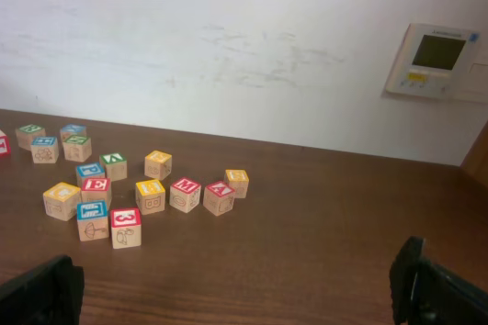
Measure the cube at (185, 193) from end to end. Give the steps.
Actual span ≈ 4.3 cm
Edges: (178, 209), (191, 180)
Span in pixels = √((191 − 178)² + (209 − 180)²) = 32 px
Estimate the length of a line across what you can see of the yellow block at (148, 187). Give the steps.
Actual span ≈ 2.9 cm
Edges: (139, 189), (161, 185)
Span in pixels = √((161 − 139)² + (189 − 185)²) = 22 px
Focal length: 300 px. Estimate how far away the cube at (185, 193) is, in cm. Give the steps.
Distance from the camera = focal length × actual span / span in pixels = 300 × 4.3 / 32 = 40.3 cm
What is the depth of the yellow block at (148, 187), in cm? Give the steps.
Distance from the camera = focal length × actual span / span in pixels = 300 × 2.9 / 22 = 39.5 cm
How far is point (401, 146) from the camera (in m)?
0.65
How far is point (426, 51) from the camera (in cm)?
54.4
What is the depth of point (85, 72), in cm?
56.8
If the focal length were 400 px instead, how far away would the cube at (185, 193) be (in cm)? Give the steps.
Distance from the camera = focal length × actual span / span in pixels = 400 × 4.3 / 32 = 53.8 cm
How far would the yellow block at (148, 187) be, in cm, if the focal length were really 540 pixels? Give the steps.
Distance from the camera = focal length × actual span / span in pixels = 540 × 2.9 / 22 = 71.2 cm
